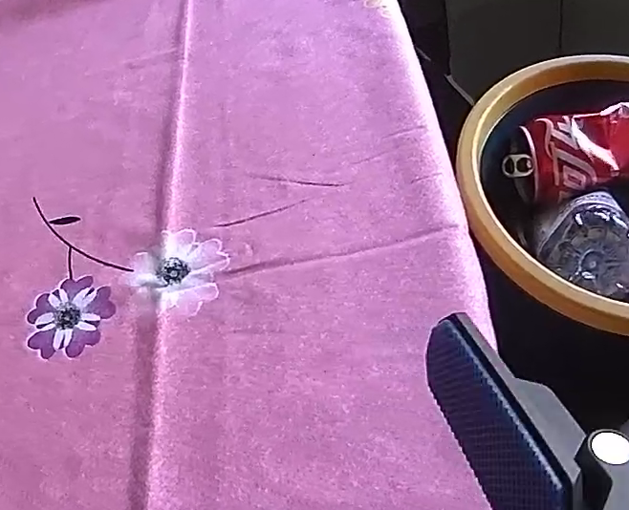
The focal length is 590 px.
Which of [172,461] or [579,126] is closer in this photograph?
[172,461]

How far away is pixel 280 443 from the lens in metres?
0.22

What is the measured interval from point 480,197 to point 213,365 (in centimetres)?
18.2

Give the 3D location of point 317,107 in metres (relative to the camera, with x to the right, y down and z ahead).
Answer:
(0.003, -0.087, 0.346)

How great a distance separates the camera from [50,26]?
0.50 m

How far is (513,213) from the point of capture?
0.40 metres

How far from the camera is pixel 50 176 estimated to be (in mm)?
349

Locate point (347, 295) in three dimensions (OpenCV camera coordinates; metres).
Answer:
(0.015, 0.018, 0.260)

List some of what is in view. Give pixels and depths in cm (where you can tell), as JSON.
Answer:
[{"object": "crumpled clear bottle", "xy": [586, 241]}, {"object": "yellow-rimmed bin", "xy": [624, 198]}, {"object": "crushed red can", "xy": [596, 145], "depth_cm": 37.0}]

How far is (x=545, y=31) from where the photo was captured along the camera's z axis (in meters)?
0.88

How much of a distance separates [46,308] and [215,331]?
0.09m

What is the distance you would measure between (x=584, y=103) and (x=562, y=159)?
7.9cm

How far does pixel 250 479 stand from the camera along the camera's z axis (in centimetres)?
21.2

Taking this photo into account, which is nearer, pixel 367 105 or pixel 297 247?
pixel 297 247

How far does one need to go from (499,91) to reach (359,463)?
11.41 inches

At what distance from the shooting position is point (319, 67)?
374 millimetres

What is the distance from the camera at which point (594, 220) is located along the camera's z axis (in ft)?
1.07

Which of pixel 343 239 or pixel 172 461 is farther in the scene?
pixel 343 239
